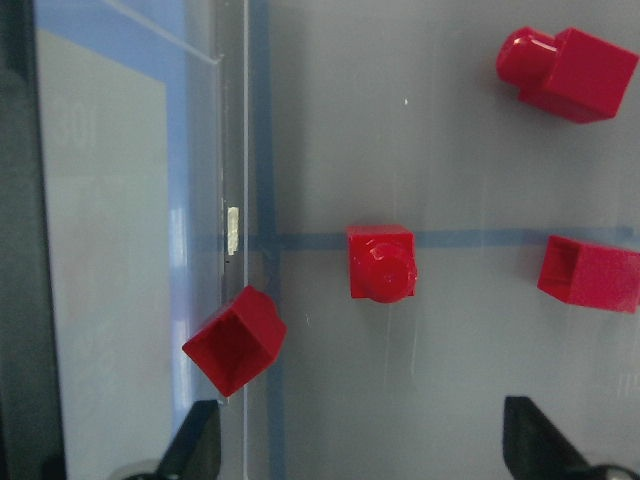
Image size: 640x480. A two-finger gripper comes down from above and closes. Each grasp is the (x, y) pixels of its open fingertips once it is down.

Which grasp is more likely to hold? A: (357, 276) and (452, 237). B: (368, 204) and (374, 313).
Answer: B

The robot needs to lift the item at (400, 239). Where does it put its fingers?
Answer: [[325, 259], [429, 259]]

